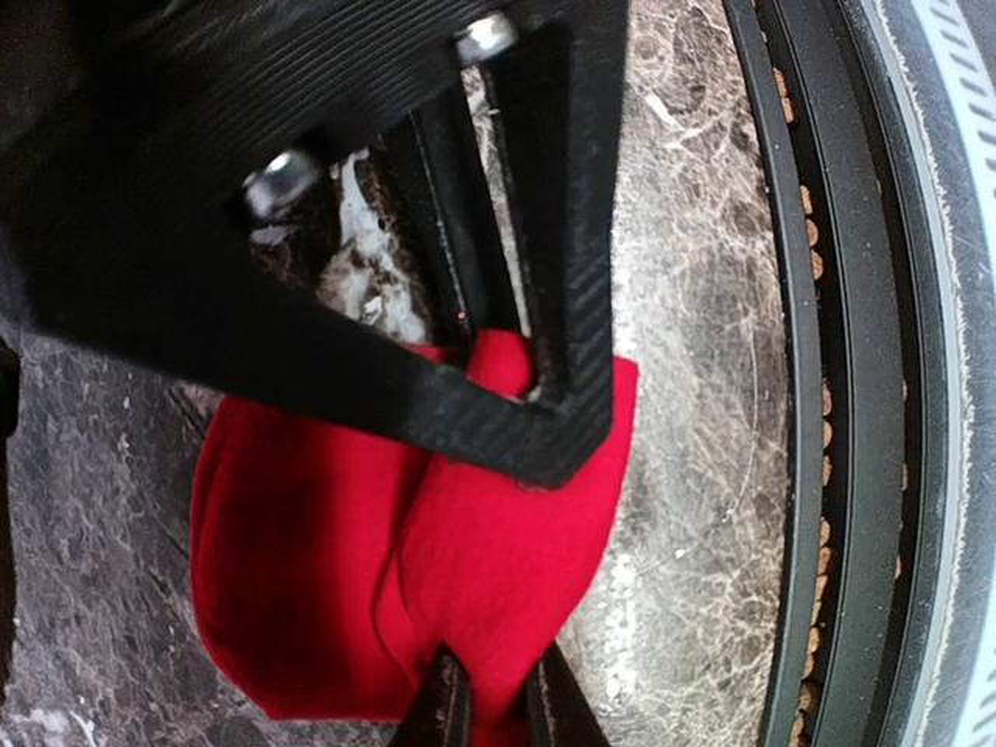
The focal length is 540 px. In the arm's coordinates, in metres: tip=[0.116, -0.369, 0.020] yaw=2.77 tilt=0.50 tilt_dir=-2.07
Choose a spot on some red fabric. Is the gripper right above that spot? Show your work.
Red fabric: at (484, 578)
Where the gripper would land: (496, 654)
Gap right in the image ≈ -0.002 m
Gap up in the image ≈ 0.019 m
Image right, in the arm's axes = (cos(yaw), sin(yaw)) = (cos(2.77), sin(2.77)) = (-0.932, 0.363)
Image up, in the arm's axes = (-sin(yaw), cos(yaw)) = (-0.363, -0.932)
Move = gap right × image right + gap up × image up = -0.002 × (-0.932, 0.363) + 0.019 × (-0.363, -0.932) = (-0.005, -0.018) m
Goal = tip + move = (0.116, -0.369) + (-0.005, -0.018) = (0.111, -0.387) m
Distance to move = √((-0.005)² + (-0.018)²) = 0.019 m
Lined up (within 0.02 m)? 0.019 < 0.02, so yes
